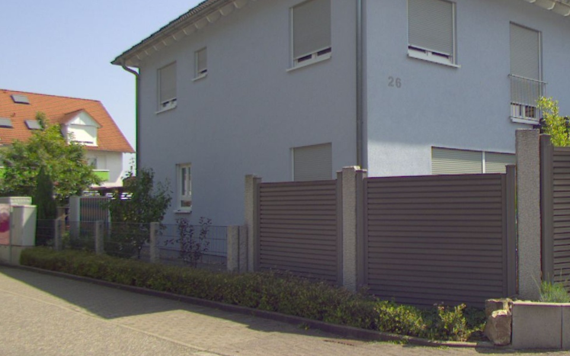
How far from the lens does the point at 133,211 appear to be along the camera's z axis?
13822 millimetres

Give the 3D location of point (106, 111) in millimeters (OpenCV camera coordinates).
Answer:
(-17887, -6495, 63351)

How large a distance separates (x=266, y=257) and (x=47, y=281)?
18.7 feet

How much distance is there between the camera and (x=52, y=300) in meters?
9.94

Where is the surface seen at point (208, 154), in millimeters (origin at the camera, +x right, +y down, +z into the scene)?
(-1884, -561, 15486)

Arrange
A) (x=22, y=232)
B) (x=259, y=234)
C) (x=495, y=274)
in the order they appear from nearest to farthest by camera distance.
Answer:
1. (x=495, y=274)
2. (x=259, y=234)
3. (x=22, y=232)

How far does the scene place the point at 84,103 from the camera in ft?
207

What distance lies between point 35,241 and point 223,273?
35.8 feet

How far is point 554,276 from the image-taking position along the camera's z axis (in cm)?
623

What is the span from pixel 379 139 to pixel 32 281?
7.64 metres

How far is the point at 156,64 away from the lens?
60.7 ft

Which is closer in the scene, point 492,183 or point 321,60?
point 492,183

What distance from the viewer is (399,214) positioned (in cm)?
719

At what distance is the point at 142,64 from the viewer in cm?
1946

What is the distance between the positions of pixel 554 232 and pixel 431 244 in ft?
4.73

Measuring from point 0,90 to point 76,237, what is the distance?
1894 inches

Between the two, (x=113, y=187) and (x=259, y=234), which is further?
(x=113, y=187)

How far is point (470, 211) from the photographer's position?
668cm

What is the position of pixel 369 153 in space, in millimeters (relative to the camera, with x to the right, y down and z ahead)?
(1515, -418, 10339)

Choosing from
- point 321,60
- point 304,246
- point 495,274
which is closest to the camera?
point 495,274

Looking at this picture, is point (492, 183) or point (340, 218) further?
point (340, 218)

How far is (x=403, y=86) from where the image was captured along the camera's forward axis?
10814mm

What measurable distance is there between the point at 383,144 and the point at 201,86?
22.7 ft
